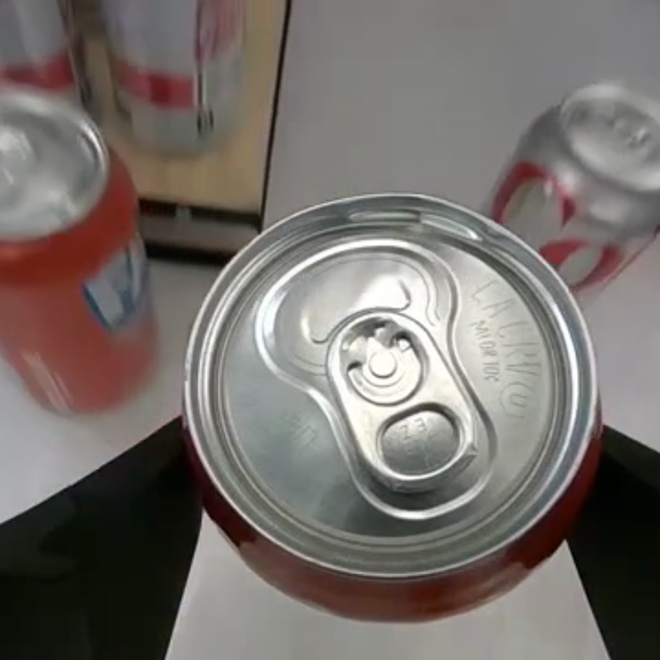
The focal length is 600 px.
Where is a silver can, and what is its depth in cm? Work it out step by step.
Pixel: (594, 182)
Opposite edges: (536, 119), (659, 232)
Apparent span = √((659 - 536)² + (232 - 119)²) = 167 px
Real span ≈ 6.0 cm
Depth = focal length · real span / apparent span = 600 · 6.0 / 167 = 21.6 cm
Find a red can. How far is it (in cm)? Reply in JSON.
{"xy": [21, 186], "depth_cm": 16.1}
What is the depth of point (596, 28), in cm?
46.7
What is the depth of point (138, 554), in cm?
7.9
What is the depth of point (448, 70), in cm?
41.1
